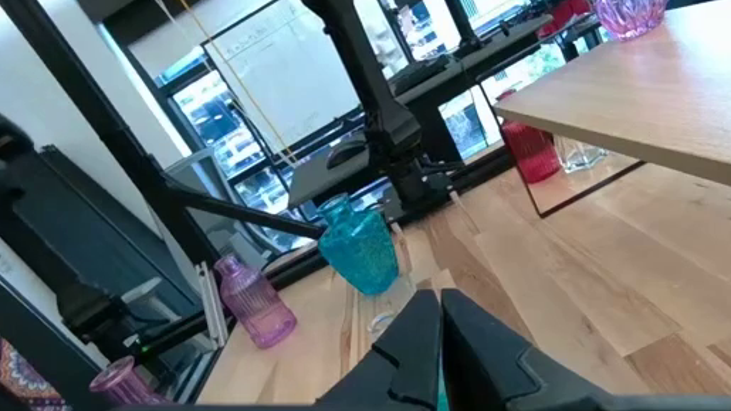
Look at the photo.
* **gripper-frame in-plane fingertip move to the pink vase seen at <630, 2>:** 20.1 cm right; 10.3 cm up
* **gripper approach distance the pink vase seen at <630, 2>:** 36.4 cm
